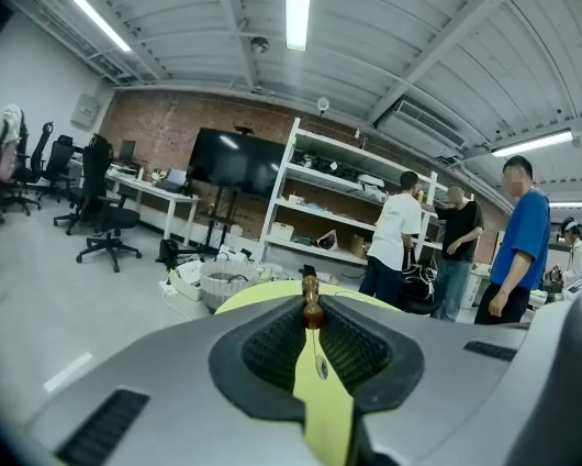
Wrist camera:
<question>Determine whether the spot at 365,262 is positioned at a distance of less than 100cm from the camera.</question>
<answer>nope</answer>
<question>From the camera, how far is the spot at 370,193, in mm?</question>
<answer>1871mm</answer>
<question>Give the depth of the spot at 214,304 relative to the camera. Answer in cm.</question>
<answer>122cm</answer>
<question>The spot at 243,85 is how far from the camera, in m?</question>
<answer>2.32m</answer>
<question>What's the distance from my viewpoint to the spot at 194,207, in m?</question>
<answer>2.47m</answer>
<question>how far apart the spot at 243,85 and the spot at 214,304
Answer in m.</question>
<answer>3.38m</answer>
